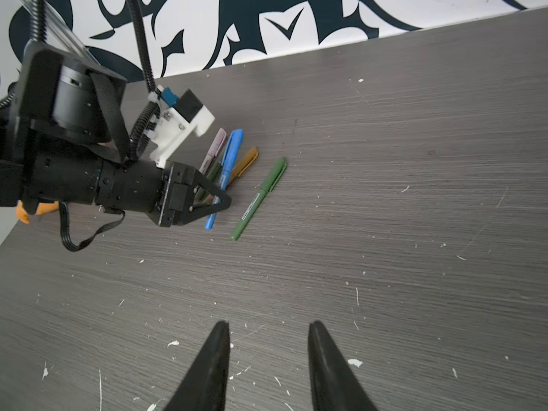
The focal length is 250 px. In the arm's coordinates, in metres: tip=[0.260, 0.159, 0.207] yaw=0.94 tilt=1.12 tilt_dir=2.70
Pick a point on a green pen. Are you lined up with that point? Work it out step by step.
Green pen: pixel (269, 183)
Going straight down, the gripper lands at: (339, 361)
Error right in the image: about -0.067 m
Error up in the image: about 0.210 m
Image right, in the arm's axes = (cos(yaw), sin(yaw)) = (cos(0.94), sin(0.94)) = (0.590, 0.808)
Image up, in the arm's axes = (-sin(yaw), cos(yaw)) = (-0.808, 0.590)
Move = error right * image right + error up * image up = -0.067 * (0.590, 0.808) + 0.210 * (-0.808, 0.590) = (-0.209, 0.070) m
Goal = tip + move = (0.260, 0.159) + (-0.209, 0.070) = (0.051, 0.229) m
Length of the move = sqrt((-0.209)^2 + 0.070^2) = 0.220 m
Lined up (within 0.02 m)? 0.220 >= 0.02, so no
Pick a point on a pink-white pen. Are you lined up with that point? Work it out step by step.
Pink-white pen: pixel (220, 135)
Going straight down, the gripper lands at: (339, 361)
Error right in the image: about -0.162 m
Error up in the image: about 0.334 m
Image right, in the arm's axes = (cos(yaw), sin(yaw)) = (cos(0.94), sin(0.94)) = (0.590, 0.808)
Image up, in the arm's axes = (-sin(yaw), cos(yaw)) = (-0.808, 0.590)
Move = error right * image right + error up * image up = -0.162 * (0.590, 0.808) + 0.334 * (-0.808, 0.590) = (-0.365, 0.066) m
Goal = tip + move = (0.260, 0.159) + (-0.365, 0.066) = (-0.105, 0.225) m
Length of the move = sqrt((-0.365)^2 + 0.066^2) = 0.371 m
Lined up (within 0.02 m)? 0.371 >= 0.02, so no
